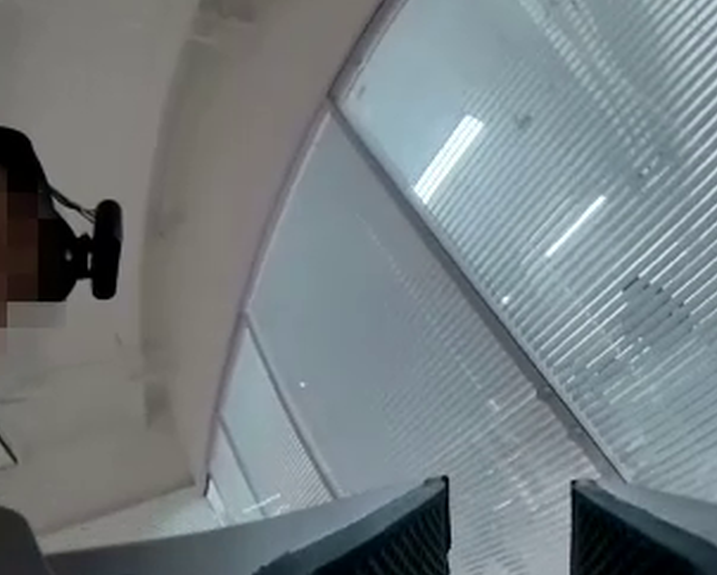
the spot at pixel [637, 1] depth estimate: 407mm
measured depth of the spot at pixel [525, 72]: 602mm
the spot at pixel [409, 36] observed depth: 853mm
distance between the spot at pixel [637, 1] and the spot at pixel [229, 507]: 3485mm
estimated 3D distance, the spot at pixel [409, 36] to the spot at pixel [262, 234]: 927mm
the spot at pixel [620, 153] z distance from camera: 470mm
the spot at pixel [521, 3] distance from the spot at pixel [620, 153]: 413mm
